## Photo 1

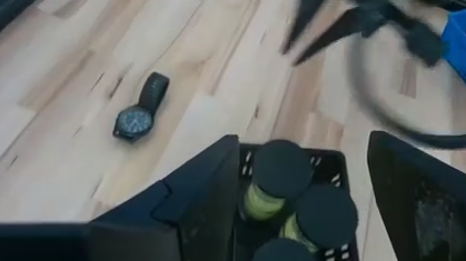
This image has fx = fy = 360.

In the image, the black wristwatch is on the left.
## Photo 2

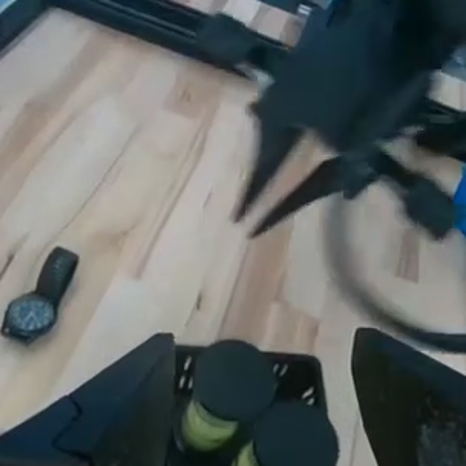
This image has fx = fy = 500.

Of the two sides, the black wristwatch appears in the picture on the left.
